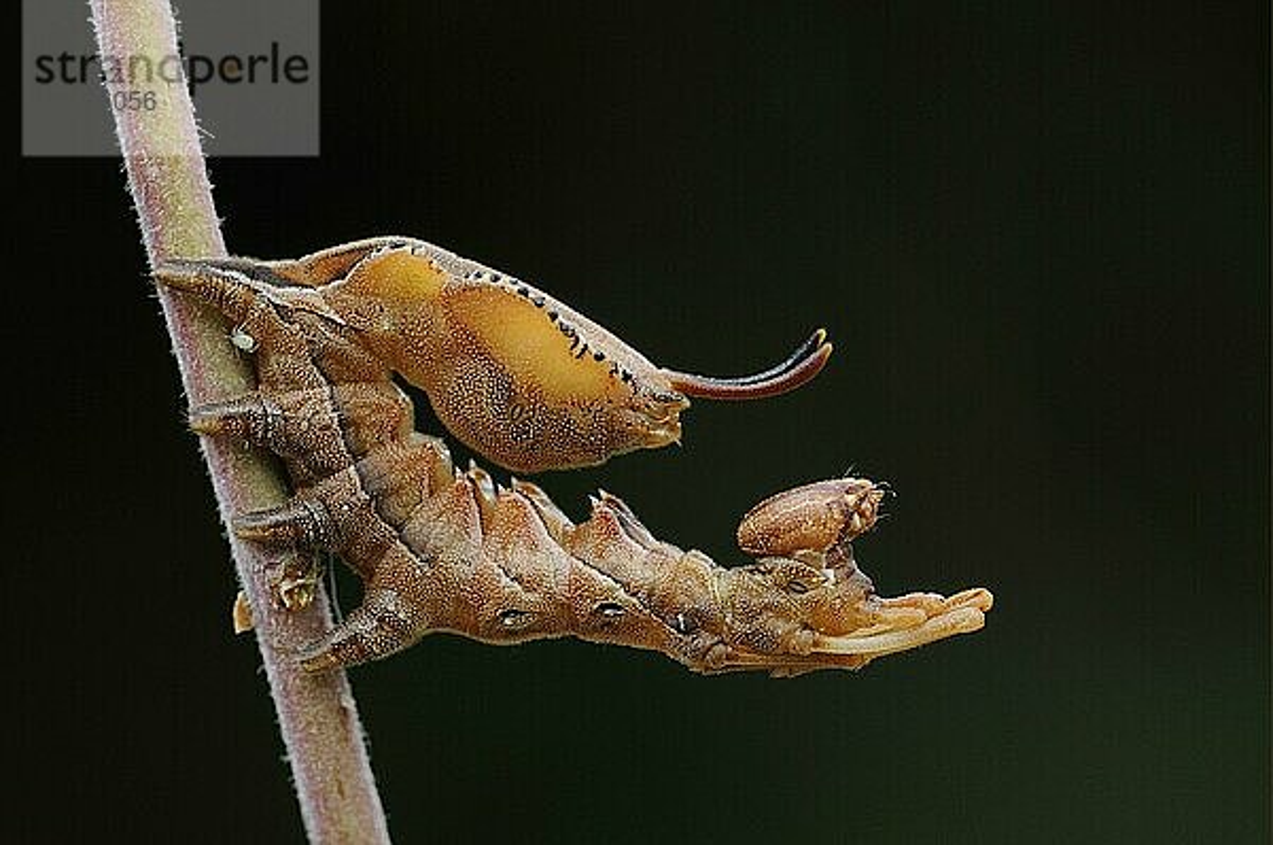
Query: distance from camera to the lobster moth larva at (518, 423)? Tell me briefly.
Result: The lobster moth larva at (518, 423) appears at a camera distance of 135 millimetres.
